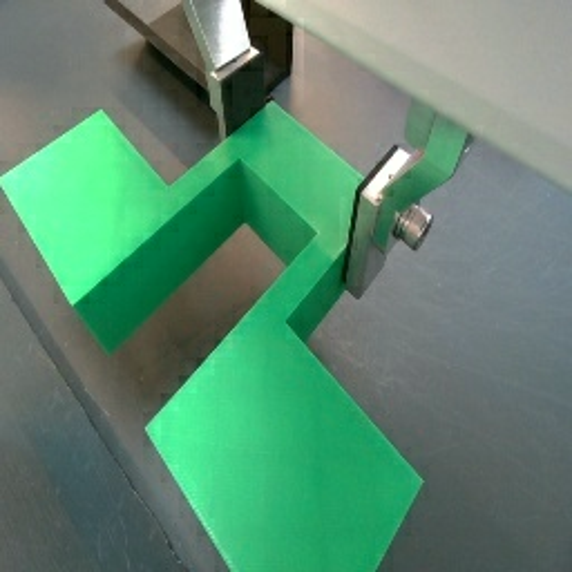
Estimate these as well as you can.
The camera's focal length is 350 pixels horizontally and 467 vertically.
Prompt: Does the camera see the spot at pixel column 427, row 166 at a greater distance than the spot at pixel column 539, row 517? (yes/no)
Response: No

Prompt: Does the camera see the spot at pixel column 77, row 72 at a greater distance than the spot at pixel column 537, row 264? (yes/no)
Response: Yes

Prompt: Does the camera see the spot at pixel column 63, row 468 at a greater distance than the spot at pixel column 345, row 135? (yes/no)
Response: No

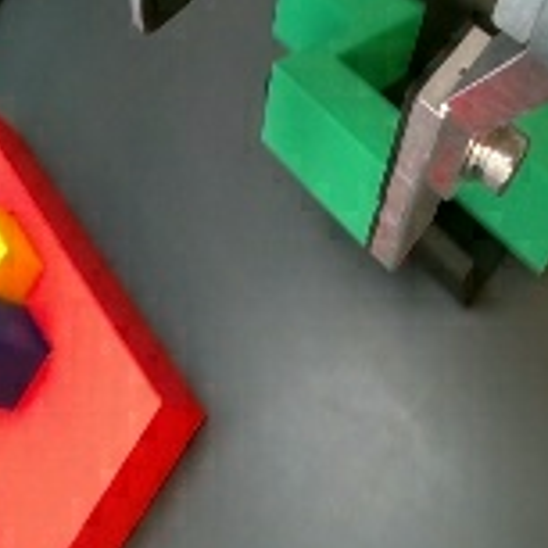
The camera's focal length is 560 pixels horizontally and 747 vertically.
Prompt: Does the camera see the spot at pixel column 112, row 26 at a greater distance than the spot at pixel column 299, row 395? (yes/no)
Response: Yes

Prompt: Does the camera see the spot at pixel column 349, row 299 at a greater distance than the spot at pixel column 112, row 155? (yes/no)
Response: No

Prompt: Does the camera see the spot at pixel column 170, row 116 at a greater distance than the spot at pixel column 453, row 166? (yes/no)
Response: Yes

